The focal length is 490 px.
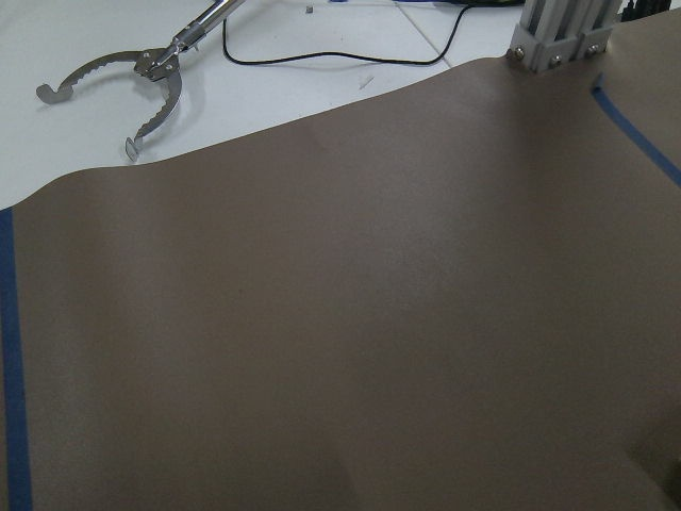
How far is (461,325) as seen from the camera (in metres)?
0.260

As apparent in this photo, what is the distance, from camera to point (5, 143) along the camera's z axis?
0.488 m

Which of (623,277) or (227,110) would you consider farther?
(227,110)

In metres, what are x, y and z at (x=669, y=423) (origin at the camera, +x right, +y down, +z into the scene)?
(0.153, 0.077, 0.230)

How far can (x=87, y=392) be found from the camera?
0.245m

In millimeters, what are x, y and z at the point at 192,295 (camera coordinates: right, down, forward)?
(-82, 20, 274)

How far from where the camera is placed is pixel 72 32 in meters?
0.590

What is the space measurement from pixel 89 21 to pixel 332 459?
613 millimetres

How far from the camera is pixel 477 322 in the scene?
260mm

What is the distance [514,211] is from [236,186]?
0.568ft

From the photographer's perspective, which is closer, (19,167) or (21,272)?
(21,272)

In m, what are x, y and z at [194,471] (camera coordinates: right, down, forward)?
(-0.067, 0.096, 0.224)

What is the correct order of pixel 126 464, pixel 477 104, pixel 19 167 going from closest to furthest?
pixel 126 464 < pixel 477 104 < pixel 19 167

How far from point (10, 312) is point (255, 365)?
142mm

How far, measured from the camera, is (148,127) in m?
0.479

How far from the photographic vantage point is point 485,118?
0.345 meters

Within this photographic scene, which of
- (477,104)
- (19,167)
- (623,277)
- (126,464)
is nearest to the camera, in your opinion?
(126,464)

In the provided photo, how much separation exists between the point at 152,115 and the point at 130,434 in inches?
14.44

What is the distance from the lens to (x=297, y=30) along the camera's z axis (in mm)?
581

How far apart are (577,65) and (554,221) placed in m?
0.151

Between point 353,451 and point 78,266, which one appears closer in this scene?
point 353,451

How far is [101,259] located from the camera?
0.945 feet

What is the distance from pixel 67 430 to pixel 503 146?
301 mm
